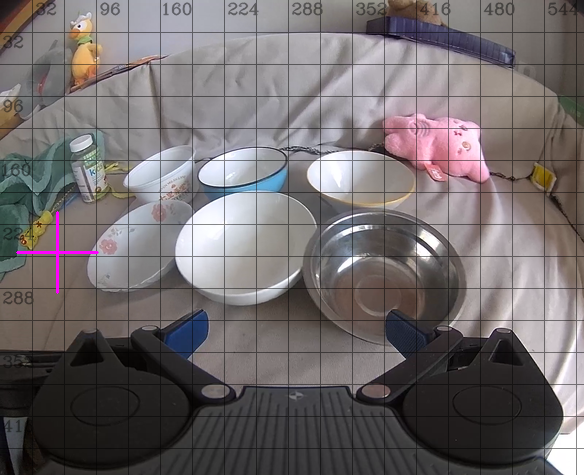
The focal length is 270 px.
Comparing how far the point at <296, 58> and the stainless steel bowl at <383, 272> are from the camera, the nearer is the stainless steel bowl at <383, 272>.
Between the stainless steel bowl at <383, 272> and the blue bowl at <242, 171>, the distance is 28.4 cm.
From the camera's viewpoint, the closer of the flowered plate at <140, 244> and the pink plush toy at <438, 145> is the flowered plate.
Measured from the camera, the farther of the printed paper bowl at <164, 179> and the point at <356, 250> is the printed paper bowl at <164, 179>.
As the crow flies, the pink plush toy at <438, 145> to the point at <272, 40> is 41.7 cm.
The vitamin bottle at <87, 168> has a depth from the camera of 46.8 cm.
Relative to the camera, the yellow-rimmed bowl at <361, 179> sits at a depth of 41.8 cm.
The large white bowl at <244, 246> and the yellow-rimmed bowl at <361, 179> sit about 21.3 cm from each other.
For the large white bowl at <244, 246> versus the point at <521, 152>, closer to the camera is the large white bowl at <244, 246>.
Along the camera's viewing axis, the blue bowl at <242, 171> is 44.8 cm out.
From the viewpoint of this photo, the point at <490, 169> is 51.4 cm away.
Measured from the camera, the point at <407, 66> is 46.9 cm away.
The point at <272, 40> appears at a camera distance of 46.4 cm.
